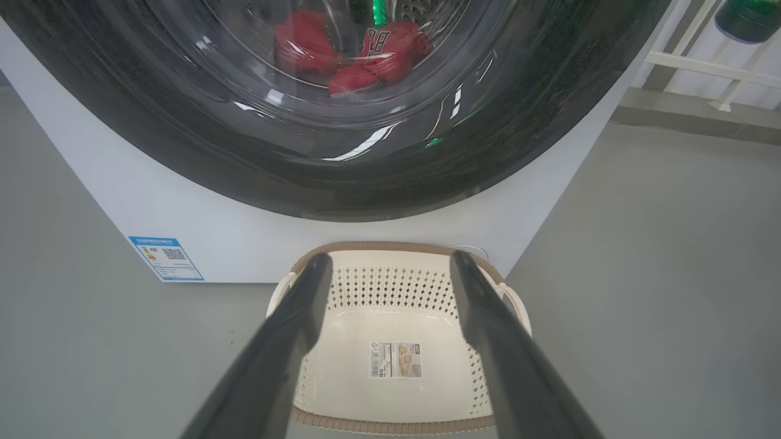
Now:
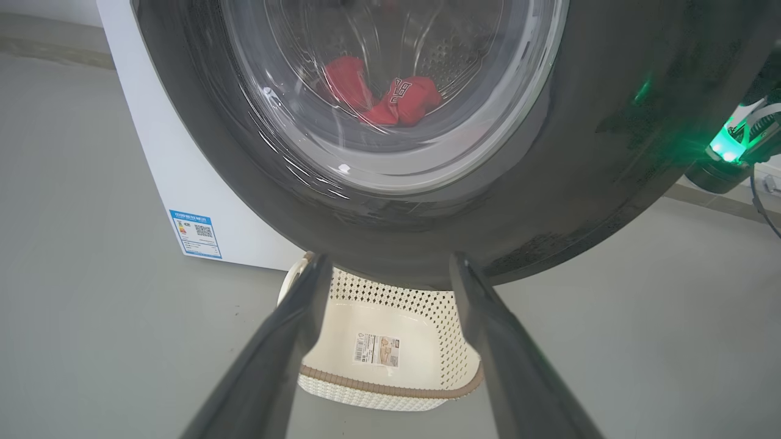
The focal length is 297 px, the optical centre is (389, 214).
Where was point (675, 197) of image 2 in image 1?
[697, 132]
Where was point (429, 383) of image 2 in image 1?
[461, 390]
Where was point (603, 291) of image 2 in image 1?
[638, 250]
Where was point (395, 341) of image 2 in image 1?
[415, 346]
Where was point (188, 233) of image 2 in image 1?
[158, 258]
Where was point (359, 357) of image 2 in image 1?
[375, 372]
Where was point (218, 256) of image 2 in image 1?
[199, 278]
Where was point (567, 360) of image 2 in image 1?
[611, 336]
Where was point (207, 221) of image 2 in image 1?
[174, 242]
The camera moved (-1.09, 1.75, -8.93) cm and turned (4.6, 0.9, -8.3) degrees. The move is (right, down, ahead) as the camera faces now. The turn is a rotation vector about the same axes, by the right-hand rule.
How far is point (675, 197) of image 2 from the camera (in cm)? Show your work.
In image 1: (697, 132)
Lens distortion: too large to triangulate
Depth by eye: about 118.3 cm
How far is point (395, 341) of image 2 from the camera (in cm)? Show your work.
In image 1: (415, 346)
Lens distortion: small
Corrected for the turn = (415, 346) rotated by (-4.6, -0.9, 8.3) degrees = (389, 378)
Parallax in y = 378 - 341 = 37 px
Pixels from centre = 378 - 214 = 164 px
Depth = (focal length * move down - pixels from centre * move ahead) / parallax = (297 * 1.75 - 164 * (-8.93)) / 37 = (519.75 - (-1464.52)) / 37 = 1984.27 / 37 = 53.6 cm
